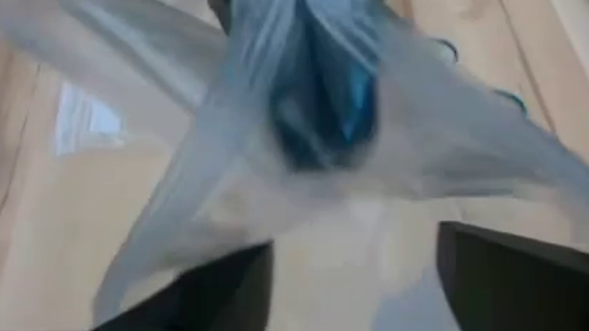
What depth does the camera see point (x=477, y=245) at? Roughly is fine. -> In camera coordinates, point (x=477, y=245) has a depth of 9 cm.
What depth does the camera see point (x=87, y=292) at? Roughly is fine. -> In camera coordinates, point (x=87, y=292) has a depth of 26 cm.
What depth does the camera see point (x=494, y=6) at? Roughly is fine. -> In camera coordinates, point (x=494, y=6) has a depth of 37 cm.
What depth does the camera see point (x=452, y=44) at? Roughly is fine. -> In camera coordinates, point (x=452, y=44) has a depth of 35 cm.
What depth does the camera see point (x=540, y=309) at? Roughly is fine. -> In camera coordinates, point (x=540, y=309) has a depth of 7 cm.
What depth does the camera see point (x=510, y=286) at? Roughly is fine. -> In camera coordinates, point (x=510, y=286) has a depth of 8 cm.
